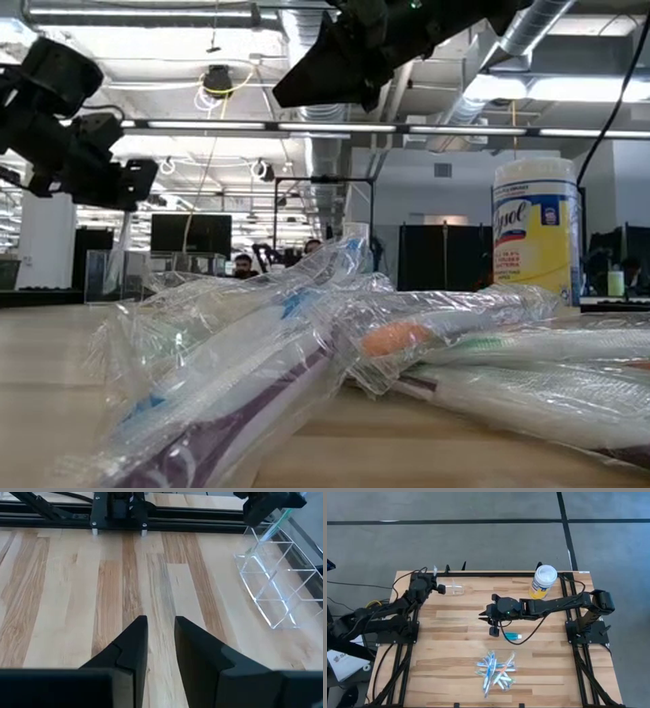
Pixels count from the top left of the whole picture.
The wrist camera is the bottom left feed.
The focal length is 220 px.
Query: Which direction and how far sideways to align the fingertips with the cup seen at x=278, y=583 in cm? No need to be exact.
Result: Just about 25 centimetres to the right.
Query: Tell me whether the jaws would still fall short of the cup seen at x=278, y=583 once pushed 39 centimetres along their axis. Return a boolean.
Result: false
